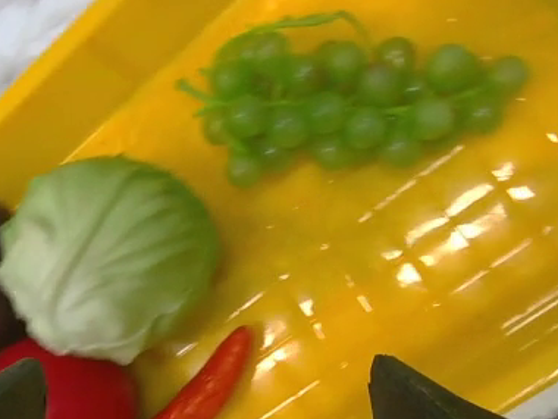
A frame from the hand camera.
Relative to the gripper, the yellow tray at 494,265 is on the right.
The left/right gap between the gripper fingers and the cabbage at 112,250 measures 4 centimeters to the left.
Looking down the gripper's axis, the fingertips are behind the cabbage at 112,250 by 8 centimeters.
